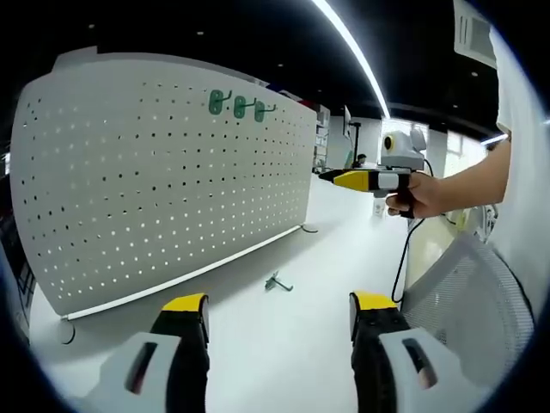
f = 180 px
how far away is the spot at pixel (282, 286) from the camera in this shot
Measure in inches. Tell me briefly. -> Somewhere near 12.4 inches.
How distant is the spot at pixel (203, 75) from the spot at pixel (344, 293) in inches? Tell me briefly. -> approx 18.0 inches
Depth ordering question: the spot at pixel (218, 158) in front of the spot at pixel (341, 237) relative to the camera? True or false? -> true
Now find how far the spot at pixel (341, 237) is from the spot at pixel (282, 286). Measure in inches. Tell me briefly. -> I get 11.7 inches.
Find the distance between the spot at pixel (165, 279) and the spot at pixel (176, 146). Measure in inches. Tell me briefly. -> Just about 8.9 inches.
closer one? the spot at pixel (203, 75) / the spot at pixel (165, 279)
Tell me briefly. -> Should be the spot at pixel (203, 75).
